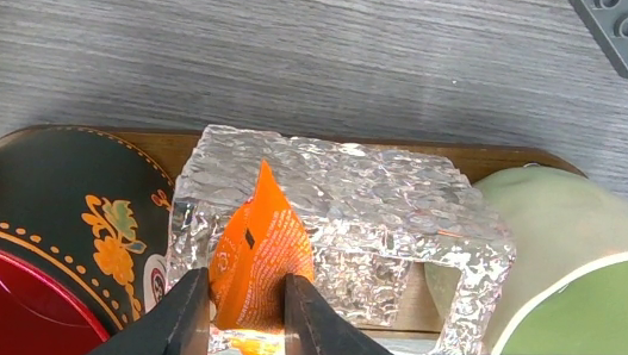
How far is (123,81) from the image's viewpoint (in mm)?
238

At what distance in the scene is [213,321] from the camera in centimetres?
13.7

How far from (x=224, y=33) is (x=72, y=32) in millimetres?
70

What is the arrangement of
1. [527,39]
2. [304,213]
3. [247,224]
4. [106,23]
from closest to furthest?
[247,224]
[304,213]
[106,23]
[527,39]

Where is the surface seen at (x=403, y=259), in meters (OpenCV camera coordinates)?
(0.027, 0.025, 0.159)

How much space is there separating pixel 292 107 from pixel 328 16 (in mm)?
44

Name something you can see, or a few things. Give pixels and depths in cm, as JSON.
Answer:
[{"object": "orange toothpaste tube", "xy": [261, 257], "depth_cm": 13.1}]

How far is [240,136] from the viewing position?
20.8 centimetres

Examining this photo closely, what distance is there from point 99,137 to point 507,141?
19.1cm

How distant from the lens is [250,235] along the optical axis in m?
0.131

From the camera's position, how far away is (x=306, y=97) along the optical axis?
0.248m

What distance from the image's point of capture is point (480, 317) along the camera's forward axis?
0.165 meters

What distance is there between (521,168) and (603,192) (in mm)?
33

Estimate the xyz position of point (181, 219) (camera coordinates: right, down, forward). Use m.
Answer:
(-0.040, 0.013, 0.153)

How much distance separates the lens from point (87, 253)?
0.442 ft

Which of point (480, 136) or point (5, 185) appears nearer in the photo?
point (5, 185)

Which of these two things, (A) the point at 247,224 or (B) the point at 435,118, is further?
(B) the point at 435,118

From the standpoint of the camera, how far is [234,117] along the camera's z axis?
0.815 ft
